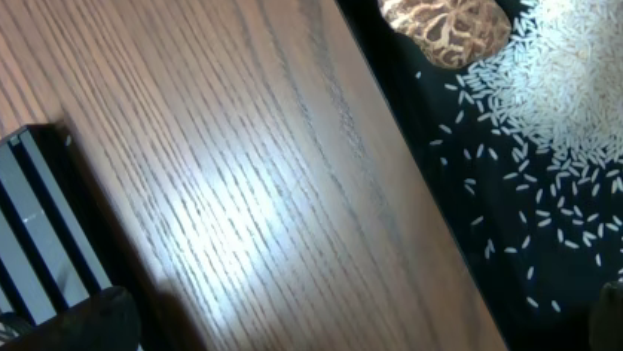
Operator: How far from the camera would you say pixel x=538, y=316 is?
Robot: 23 cm
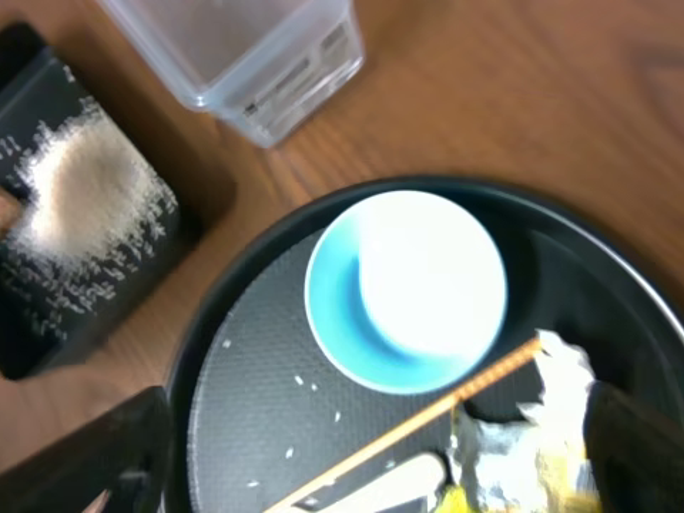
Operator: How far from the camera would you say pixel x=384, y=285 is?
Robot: 32 cm
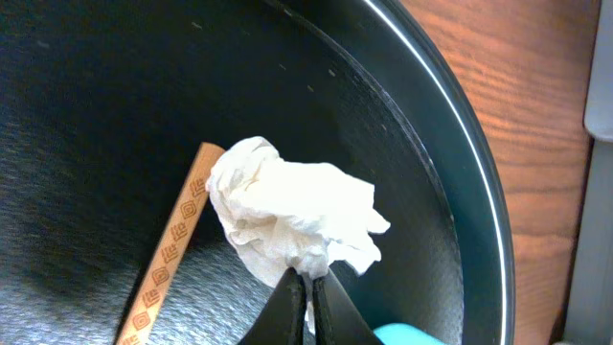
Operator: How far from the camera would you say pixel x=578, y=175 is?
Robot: 22 cm
